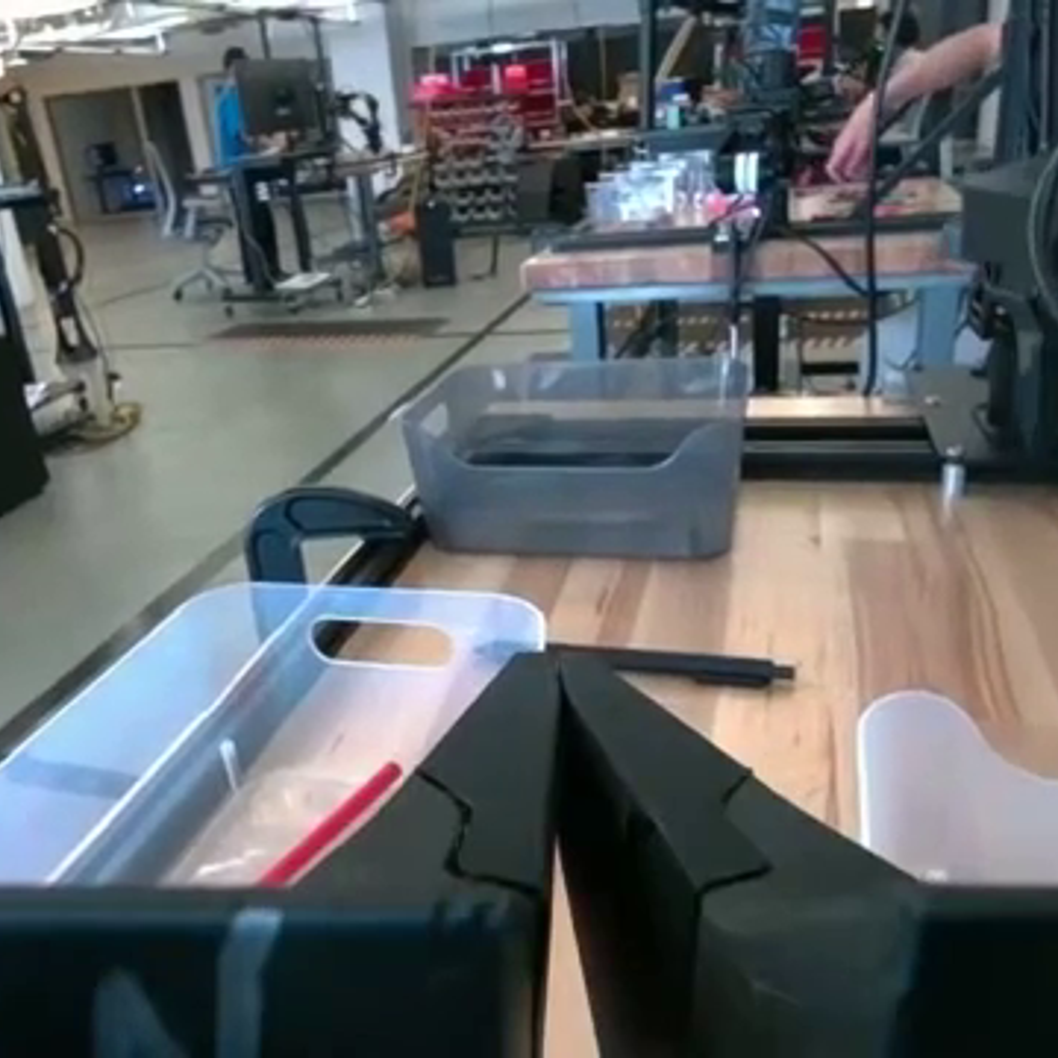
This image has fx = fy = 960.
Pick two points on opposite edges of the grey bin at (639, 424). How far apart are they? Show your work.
Real size ≈ 18.5 cm
Opposite edges: (409, 458), (739, 458)
Size in pixels = 739 - 409 = 330 px
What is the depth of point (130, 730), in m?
0.332
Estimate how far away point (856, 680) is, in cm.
41.3
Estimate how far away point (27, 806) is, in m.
0.287
